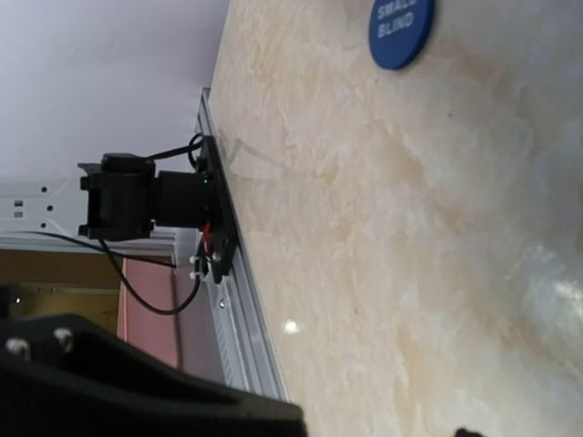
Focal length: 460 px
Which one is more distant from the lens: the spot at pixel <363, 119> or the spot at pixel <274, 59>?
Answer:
the spot at pixel <274, 59>
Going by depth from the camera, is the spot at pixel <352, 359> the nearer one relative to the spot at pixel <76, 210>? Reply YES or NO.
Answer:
YES
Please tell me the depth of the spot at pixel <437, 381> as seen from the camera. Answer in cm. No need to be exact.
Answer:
17 cm
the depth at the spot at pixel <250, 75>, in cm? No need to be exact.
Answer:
43 cm
